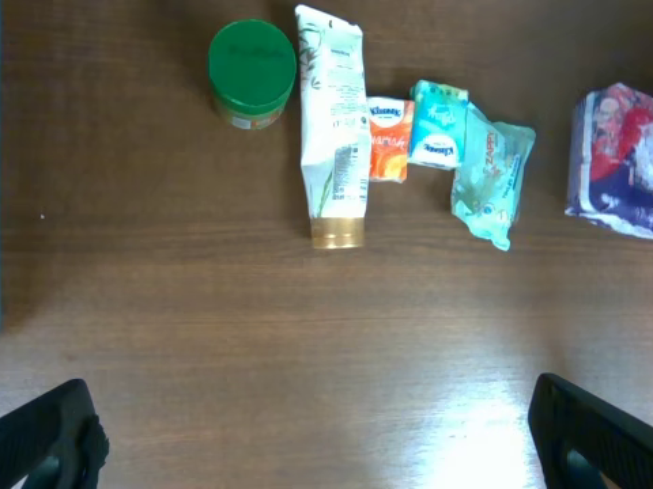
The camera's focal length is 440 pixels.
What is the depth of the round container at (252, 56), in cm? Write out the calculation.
Actual size: about 6.4 cm
Edge pixels: (210, 76), (295, 71)
Size in pixels = sqrt((295 - 210)^2 + (76 - 71)^2) = 85 px
Distance from the camera = focal length * actual size / size in pixels = 440 * 6.4 / 85 = 33.1 cm
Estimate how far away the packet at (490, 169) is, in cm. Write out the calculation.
Actual size: about 11.2 cm
Edge pixels: (475, 235), (501, 123)
Size in pixels = sqrt((501 - 475)^2 + (235 - 123)^2) = 115 px
Distance from the camera = focal length * actual size / size in pixels = 440 * 11.2 / 115 = 42.9 cm
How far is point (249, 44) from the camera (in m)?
0.327
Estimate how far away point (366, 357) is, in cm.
43.7
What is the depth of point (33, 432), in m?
0.075
